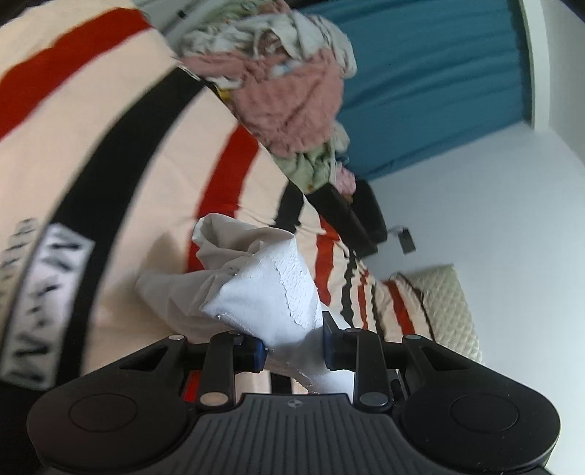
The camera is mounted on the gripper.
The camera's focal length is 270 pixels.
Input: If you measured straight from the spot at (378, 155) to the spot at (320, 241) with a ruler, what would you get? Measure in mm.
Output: 1458 mm
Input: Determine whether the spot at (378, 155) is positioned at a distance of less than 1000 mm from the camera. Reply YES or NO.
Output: NO
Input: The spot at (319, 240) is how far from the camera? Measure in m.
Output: 0.787 m
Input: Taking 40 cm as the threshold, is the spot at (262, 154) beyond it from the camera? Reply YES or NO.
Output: YES
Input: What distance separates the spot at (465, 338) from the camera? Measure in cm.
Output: 118.0 cm
